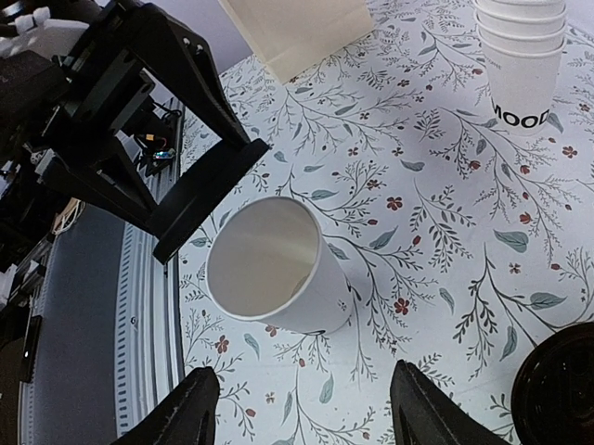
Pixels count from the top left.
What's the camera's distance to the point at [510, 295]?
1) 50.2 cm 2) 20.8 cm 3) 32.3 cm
2
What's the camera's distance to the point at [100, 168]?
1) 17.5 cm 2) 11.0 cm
1
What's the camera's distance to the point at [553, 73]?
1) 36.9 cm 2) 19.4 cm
2
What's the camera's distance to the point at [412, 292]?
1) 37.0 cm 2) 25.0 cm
2
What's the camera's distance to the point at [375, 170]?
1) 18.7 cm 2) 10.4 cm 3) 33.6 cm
3
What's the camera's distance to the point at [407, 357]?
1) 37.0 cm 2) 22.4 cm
2
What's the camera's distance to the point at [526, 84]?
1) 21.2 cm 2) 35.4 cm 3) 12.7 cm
1
